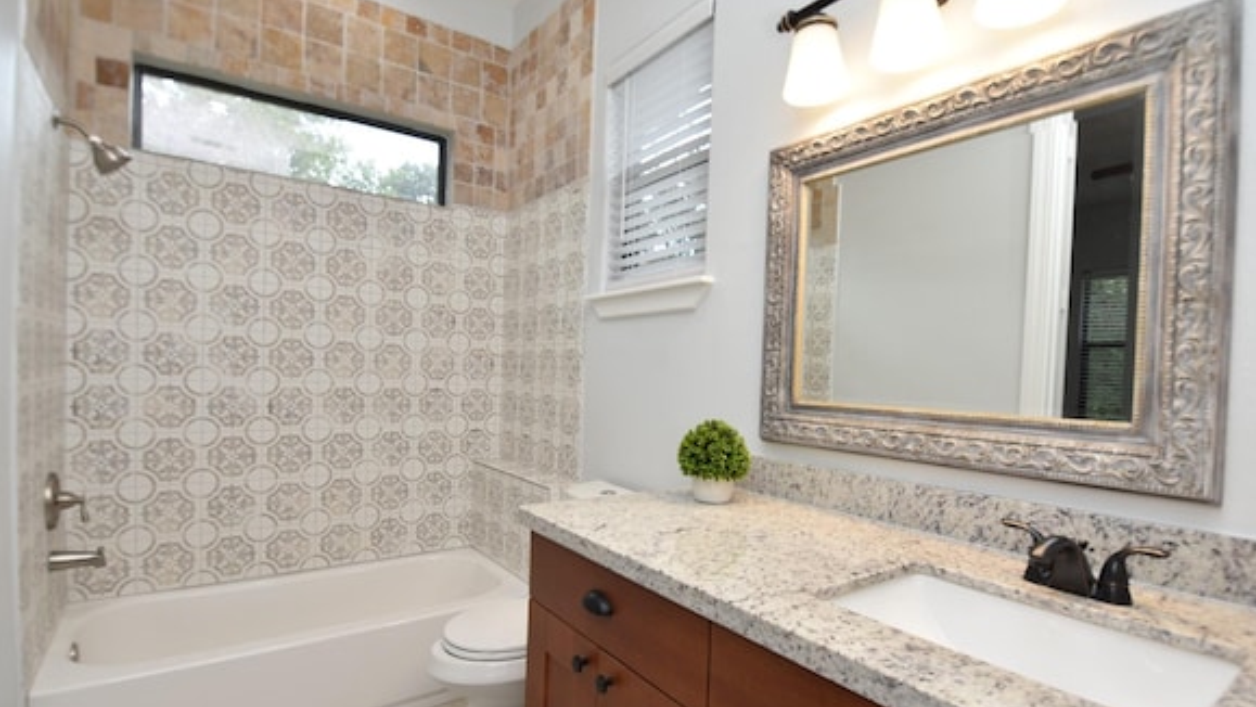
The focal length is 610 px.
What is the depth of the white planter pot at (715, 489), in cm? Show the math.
Opposite edges: (690, 489), (734, 494)
Physical span ≈ 10.4 cm
Apparent span = √((734 − 690)² + (494 − 489)²) = 44 px
Distance = focal length × physical span / apparent span = 610 × 10.4 / 44 = 144.2 cm
